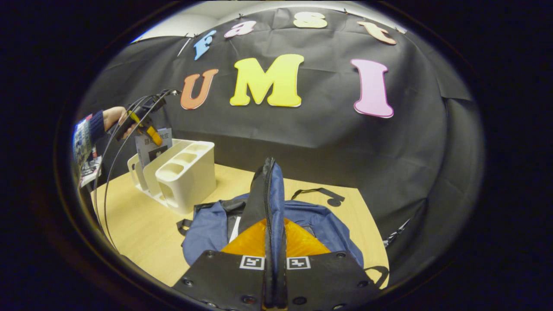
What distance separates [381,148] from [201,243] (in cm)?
68.2

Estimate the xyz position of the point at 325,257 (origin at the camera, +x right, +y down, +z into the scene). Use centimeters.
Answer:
(3.1, 6.1, 6.5)

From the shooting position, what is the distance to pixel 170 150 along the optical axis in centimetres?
41.3

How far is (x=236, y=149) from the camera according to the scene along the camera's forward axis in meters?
0.680

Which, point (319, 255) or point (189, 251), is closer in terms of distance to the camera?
point (319, 255)

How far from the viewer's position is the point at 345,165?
53.9cm

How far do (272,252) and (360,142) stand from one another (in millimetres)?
540

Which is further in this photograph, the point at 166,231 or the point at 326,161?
the point at 326,161

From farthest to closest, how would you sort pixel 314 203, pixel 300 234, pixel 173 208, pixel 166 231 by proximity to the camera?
pixel 314 203, pixel 173 208, pixel 166 231, pixel 300 234

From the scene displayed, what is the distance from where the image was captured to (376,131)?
16.55 inches

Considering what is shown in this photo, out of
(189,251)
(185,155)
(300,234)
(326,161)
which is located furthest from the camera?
(326,161)

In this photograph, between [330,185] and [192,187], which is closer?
[192,187]

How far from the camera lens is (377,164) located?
0.481m

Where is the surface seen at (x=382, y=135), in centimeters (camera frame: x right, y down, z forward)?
(42.1, -14.3, 41.7)

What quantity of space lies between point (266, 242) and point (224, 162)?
706 millimetres

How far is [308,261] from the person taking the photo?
0.063m

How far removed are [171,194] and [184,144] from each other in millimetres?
254

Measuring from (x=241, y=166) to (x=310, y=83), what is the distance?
547 mm

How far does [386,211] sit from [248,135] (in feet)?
2.634

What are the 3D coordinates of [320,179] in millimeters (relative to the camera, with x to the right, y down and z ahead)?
(210, 56, 614)

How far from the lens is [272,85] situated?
1.717 feet

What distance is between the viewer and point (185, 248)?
208 millimetres

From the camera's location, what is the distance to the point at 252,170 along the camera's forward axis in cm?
69.7
